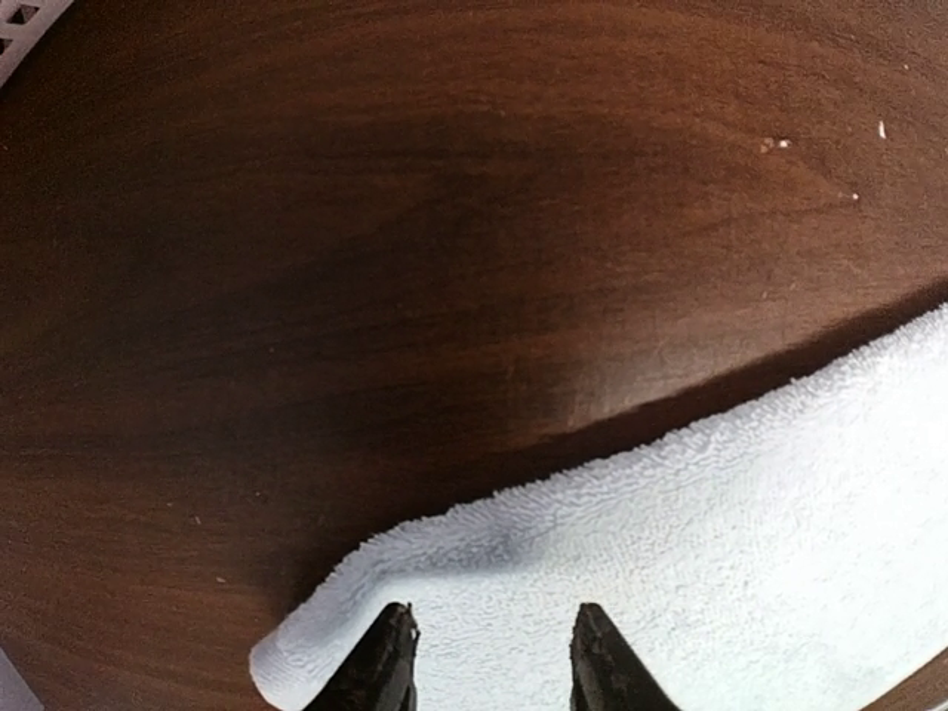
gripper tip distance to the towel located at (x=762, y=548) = 0.08 m.
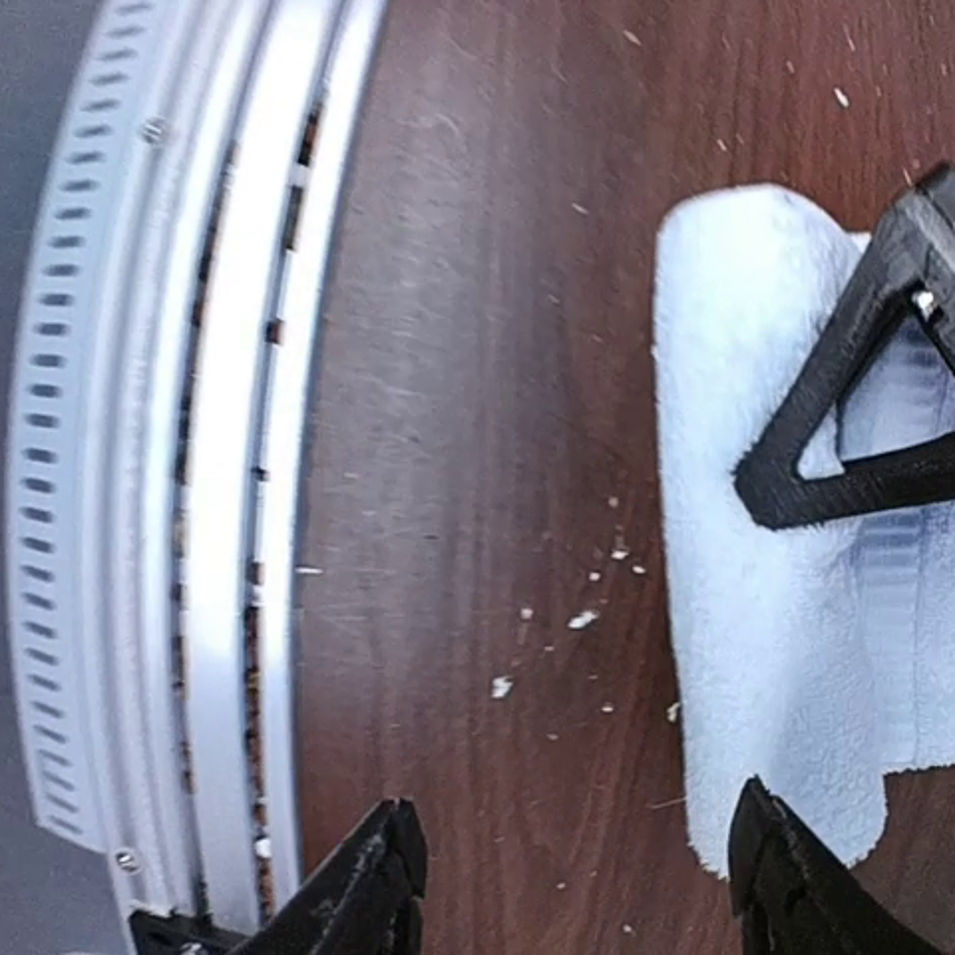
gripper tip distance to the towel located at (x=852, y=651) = 0.11 m.
